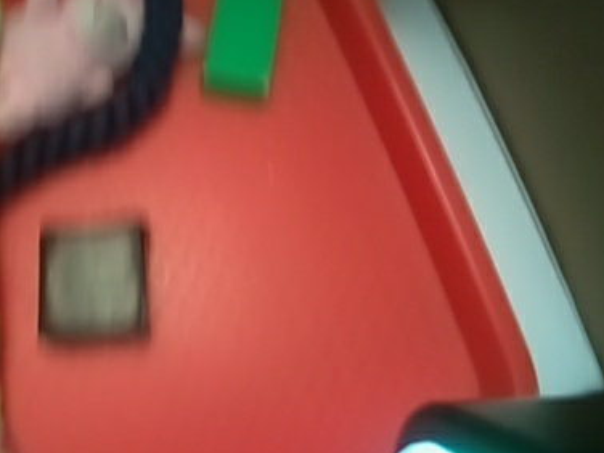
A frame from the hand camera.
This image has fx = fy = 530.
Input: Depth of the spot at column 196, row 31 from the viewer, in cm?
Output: 25.9
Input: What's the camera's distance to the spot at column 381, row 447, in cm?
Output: 23.0
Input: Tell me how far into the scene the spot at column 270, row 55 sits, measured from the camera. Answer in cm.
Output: 26.0
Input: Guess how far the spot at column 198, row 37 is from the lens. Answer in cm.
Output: 25.9
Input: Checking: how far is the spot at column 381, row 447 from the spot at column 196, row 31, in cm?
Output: 21.0
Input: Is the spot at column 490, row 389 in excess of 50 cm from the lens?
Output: No.
